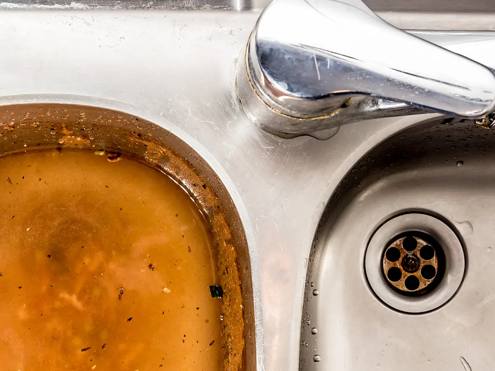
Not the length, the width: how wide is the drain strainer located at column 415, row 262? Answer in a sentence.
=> That'd be about 7.4 cm.
